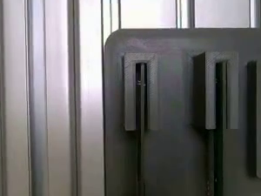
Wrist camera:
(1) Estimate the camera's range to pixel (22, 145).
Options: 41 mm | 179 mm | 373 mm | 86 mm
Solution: 179 mm
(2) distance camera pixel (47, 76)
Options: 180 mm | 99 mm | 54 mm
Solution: 180 mm
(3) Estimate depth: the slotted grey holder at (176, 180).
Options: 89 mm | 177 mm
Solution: 177 mm
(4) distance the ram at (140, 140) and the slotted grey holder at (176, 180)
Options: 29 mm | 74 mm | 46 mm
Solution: 29 mm
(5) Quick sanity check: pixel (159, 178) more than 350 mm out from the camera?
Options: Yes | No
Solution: No
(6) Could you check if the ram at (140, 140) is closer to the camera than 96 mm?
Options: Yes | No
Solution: No
